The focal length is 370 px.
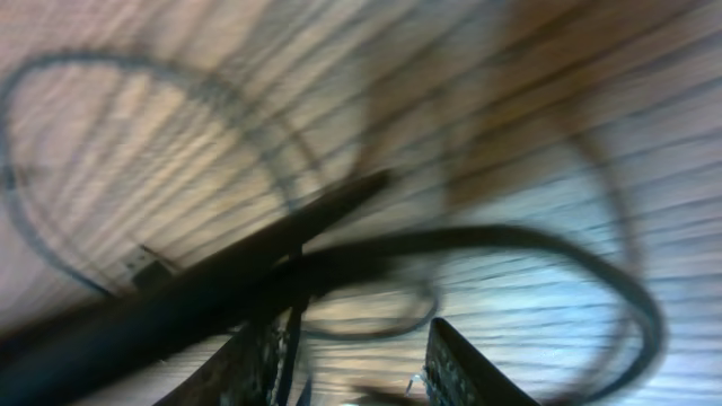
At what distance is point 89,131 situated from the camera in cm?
15.5

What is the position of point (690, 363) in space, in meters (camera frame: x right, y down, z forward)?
(0.096, 0.047, 0.105)

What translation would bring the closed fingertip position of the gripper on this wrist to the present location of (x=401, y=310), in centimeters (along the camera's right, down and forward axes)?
(1.6, 0.6, 4.3)

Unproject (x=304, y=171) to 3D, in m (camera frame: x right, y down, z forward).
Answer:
(-0.018, -0.010, 0.123)

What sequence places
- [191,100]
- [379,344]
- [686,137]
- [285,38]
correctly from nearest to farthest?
[686,137] → [285,38] → [191,100] → [379,344]

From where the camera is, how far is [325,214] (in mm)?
128

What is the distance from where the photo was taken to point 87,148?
16.2cm

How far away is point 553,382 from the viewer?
12.8cm

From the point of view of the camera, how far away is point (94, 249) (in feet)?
0.675

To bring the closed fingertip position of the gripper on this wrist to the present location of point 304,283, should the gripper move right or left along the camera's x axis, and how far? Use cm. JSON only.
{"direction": "left", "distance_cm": 2.1}

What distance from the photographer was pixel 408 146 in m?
0.105

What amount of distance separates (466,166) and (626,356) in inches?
3.10

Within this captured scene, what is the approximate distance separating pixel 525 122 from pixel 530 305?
0.196 feet

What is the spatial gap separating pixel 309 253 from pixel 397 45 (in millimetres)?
79

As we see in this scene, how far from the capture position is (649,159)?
84 millimetres

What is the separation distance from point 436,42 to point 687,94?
54 millimetres

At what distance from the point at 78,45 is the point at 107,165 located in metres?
0.051

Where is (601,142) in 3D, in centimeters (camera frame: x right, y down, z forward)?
(5.8, -1.4, 8.6)

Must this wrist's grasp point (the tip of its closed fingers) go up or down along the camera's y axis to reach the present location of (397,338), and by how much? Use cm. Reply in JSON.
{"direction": "down", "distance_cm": 2.0}

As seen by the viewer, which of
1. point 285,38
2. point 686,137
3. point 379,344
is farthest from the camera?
point 379,344

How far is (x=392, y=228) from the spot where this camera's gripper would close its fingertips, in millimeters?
38

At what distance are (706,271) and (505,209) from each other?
0.163 ft

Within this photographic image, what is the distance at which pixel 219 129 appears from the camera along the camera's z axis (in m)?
0.127

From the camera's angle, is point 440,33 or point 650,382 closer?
point 440,33

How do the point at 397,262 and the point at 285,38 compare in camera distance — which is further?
the point at 397,262

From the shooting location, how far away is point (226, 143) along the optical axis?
0.426ft

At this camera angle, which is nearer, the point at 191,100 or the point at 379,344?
the point at 191,100
